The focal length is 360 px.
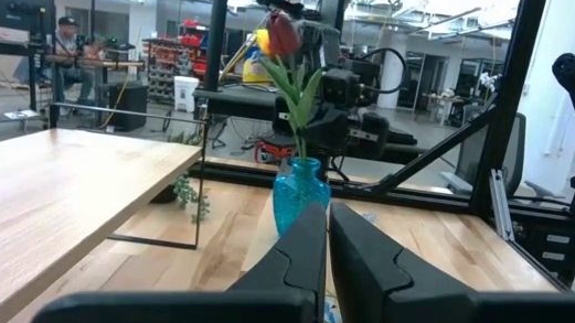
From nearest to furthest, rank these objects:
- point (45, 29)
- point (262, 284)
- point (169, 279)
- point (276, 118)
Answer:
point (262, 284) → point (169, 279) → point (276, 118) → point (45, 29)

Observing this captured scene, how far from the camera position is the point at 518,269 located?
54.7cm

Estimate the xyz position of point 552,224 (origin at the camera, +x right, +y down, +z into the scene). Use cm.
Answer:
(53.7, 12.8, 70.8)

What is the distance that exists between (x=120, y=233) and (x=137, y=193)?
246 millimetres

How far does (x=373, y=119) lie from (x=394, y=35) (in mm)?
3850

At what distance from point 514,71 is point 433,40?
366.6cm

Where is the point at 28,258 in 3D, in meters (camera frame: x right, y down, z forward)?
(-0.148, 0.056, 0.207)

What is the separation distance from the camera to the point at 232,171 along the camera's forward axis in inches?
30.62

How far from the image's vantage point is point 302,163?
508 mm

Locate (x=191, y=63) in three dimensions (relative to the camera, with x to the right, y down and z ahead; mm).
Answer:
(-1012, -1037, 3773)

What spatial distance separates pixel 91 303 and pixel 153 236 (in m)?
0.520

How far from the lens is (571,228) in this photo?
0.704m

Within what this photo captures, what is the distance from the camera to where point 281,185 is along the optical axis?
511 mm

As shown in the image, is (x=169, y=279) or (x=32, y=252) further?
(x=169, y=279)

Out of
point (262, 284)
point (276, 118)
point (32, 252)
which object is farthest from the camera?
point (276, 118)

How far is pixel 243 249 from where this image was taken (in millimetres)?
514

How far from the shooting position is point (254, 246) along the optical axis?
20.75 inches

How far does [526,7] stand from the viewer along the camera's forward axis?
0.633 meters

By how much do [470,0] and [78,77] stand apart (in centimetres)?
410.5

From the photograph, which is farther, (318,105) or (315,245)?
(318,105)

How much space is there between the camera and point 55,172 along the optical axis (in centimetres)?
32.6

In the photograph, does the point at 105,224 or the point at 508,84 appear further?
the point at 508,84

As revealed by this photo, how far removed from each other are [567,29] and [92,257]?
3755mm
